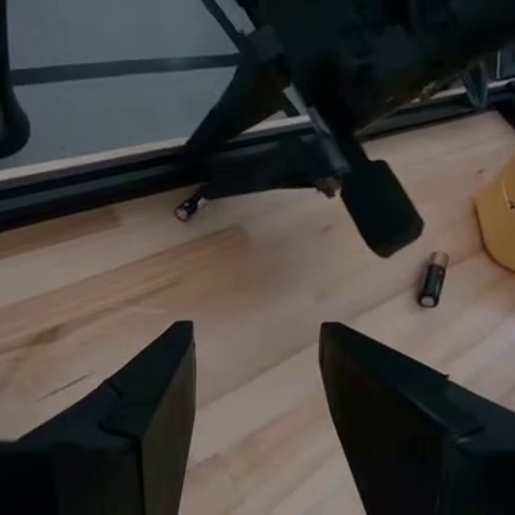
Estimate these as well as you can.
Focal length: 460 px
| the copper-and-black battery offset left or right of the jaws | right 14.5cm |
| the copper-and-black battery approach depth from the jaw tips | 20.9cm |
